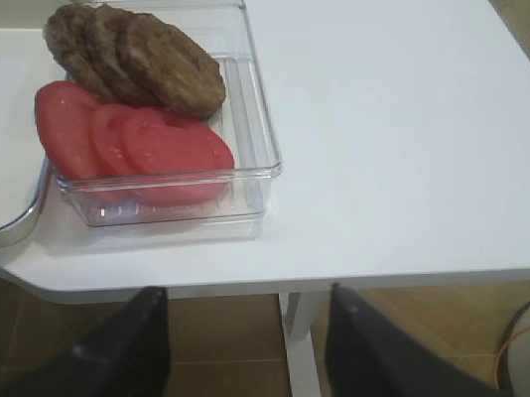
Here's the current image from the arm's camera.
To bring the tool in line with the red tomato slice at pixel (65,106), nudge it left.
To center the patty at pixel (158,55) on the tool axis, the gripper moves 6.4 cm to the left and 5.8 cm up.
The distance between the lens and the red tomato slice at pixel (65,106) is 29.6 cm.
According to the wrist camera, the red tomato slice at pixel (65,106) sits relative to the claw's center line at 3.1 cm up.
